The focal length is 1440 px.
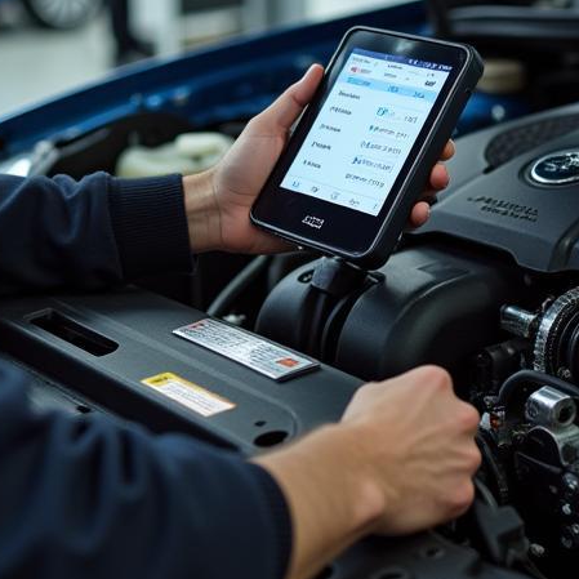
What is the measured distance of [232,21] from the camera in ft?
25.2

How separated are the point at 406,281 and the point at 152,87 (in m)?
1.00

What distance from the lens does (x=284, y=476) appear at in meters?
1.00

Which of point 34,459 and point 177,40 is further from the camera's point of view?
point 177,40

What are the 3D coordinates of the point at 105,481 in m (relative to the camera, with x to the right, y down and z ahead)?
(-0.11, 0.12, 0.92)

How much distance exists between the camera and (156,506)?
3.02 feet

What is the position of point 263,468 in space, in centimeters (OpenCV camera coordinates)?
(-2, 12, 100)

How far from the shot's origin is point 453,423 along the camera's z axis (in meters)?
1.11

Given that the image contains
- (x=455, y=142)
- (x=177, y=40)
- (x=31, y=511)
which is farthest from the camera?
(x=177, y=40)

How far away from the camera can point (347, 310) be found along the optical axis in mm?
1474

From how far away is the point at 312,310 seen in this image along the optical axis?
1507mm

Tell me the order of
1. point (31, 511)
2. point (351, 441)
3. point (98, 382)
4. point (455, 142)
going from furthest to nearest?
1. point (455, 142)
2. point (98, 382)
3. point (351, 441)
4. point (31, 511)

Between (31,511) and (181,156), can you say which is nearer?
(31,511)

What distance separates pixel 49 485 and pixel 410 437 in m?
0.30

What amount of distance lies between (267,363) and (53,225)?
330mm

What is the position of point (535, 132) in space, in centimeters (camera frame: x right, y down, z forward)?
(30, -19, 172)

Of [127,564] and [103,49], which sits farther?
[103,49]

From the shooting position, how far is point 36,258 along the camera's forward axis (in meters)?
1.53

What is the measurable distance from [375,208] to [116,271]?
0.30 metres

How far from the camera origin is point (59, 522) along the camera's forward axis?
890 millimetres

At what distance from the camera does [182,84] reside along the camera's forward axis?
92.1 inches

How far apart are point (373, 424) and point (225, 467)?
152 millimetres

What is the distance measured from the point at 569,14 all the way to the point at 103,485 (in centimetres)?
130
